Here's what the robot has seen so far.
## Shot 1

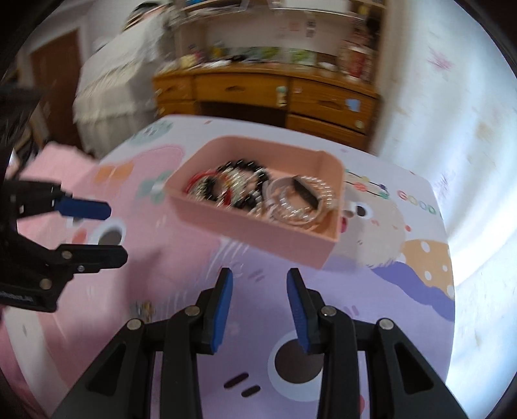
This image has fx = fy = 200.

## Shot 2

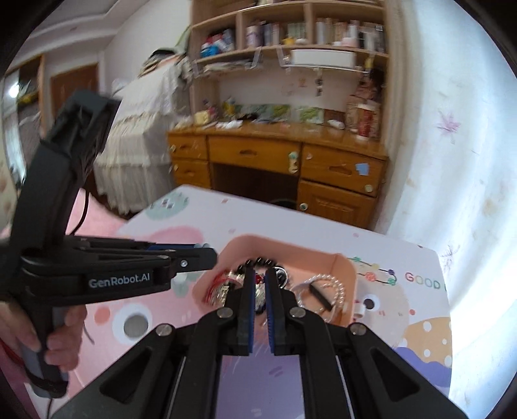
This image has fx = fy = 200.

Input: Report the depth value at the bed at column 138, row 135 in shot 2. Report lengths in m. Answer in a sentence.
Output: The bed at column 138, row 135 in shot 2 appears at a camera distance of 1.041 m.
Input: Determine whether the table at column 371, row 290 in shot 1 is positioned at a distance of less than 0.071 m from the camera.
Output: no
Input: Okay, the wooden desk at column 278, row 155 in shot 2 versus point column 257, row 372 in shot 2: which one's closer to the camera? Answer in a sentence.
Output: In the comparison between the wooden desk at column 278, row 155 in shot 2 and point column 257, row 372 in shot 2, the closer to the camera is point column 257, row 372 in shot 2.
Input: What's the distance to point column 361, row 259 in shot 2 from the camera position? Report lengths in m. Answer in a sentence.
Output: Point column 361, row 259 in shot 2 has a depth from the camera of 0.299 m.
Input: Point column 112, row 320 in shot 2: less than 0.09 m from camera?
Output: no
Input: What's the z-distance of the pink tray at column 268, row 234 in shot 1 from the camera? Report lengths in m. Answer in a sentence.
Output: The camera sees the pink tray at column 268, row 234 in shot 1 at a depth of 0.171 m.
